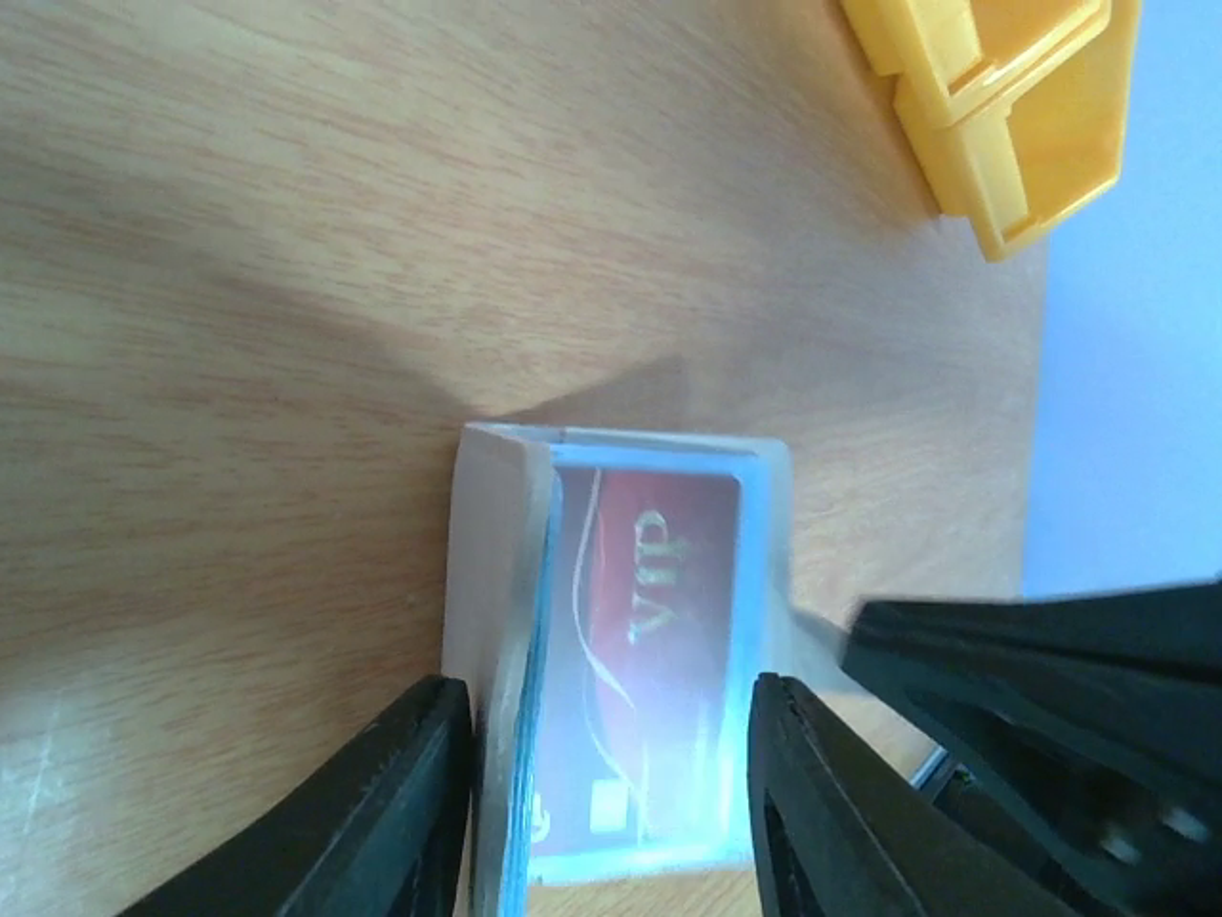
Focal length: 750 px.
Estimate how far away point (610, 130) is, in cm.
18.4
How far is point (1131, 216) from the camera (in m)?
0.643
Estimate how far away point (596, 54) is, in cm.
17.8
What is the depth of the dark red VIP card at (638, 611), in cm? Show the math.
Physical span ≈ 8.3 cm
Edges: (623, 847), (647, 473)
Span in the image = √((647 - 623)² + (847 - 473)²) = 375 px
Depth = focal length × physical span / span in the image = 750 × 8.3 / 375 = 16.6 cm
